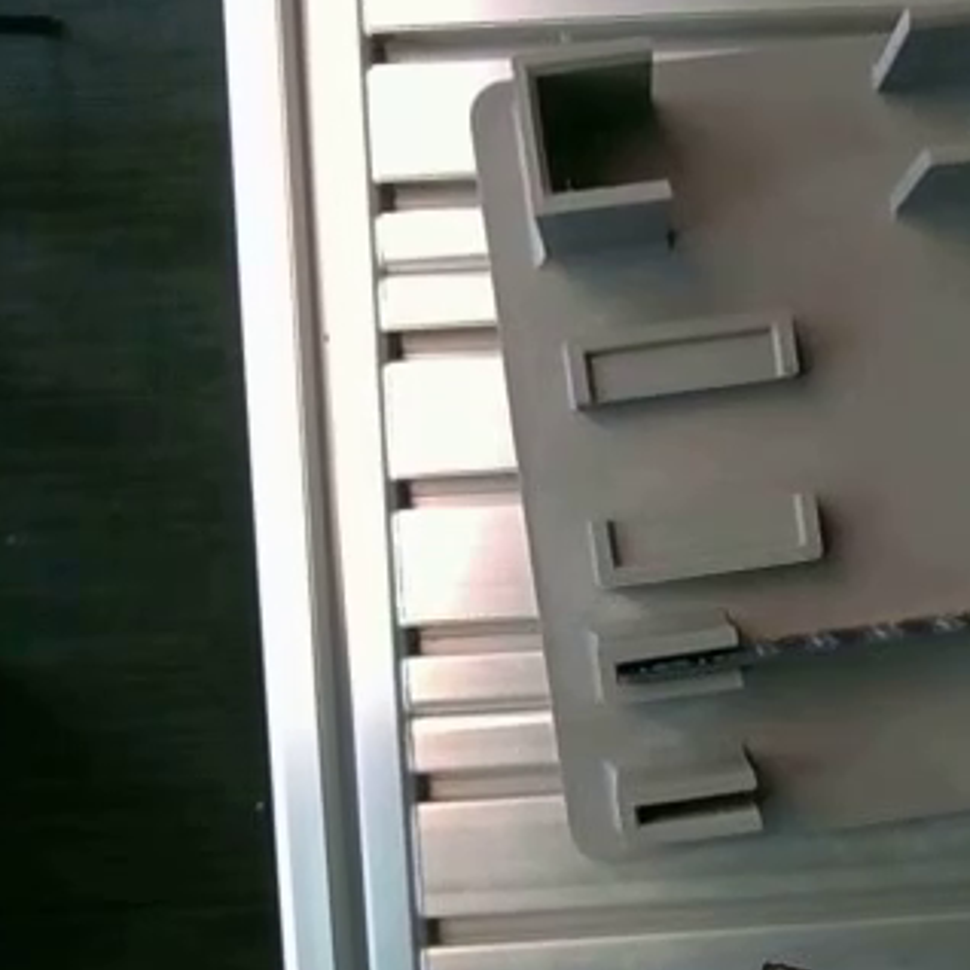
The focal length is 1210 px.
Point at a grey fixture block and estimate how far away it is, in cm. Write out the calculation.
Position in the image: (696, 358)
Edges: (569, 378), (795, 340)
Span in pixels = sqrt((795 - 569)**2 + (378 - 340)**2) = 229 px
Real span ~ 5.8 cm
Distance = focal length * real span / span in pixels = 1210 * 5.8 / 229 = 30.6 cm
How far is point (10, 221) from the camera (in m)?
1.148
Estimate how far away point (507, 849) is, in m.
0.328
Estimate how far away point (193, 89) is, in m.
1.144
